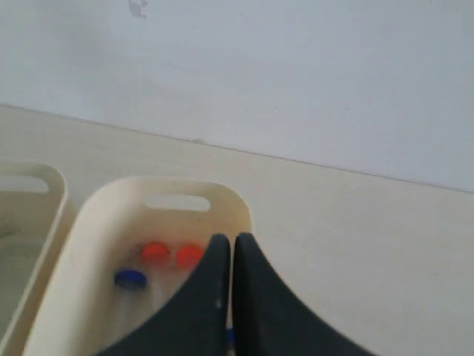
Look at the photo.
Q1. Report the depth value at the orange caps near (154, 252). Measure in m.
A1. ~0.481 m.

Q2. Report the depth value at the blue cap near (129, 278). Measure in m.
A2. ~0.450 m.

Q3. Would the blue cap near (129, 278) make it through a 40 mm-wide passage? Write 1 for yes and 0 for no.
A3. 1

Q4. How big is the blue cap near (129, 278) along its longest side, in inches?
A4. ~1.5 in.

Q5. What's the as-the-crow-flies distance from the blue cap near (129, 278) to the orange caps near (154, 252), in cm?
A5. ~4.5 cm.

